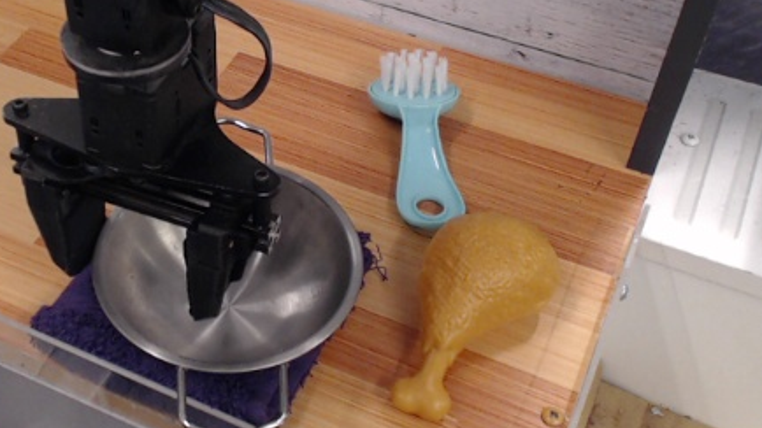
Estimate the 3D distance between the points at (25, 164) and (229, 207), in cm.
7.6
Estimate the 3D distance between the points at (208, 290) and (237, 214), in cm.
3.4
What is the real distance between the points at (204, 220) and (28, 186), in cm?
6.8
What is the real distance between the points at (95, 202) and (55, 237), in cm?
2.2
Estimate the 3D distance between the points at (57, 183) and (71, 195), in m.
0.013
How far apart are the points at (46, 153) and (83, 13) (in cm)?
7.5
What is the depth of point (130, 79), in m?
0.317
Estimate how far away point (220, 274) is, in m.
0.360
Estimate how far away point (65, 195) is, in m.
0.379
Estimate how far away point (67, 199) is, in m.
0.381
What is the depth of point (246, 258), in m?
0.387
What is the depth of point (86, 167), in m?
0.376
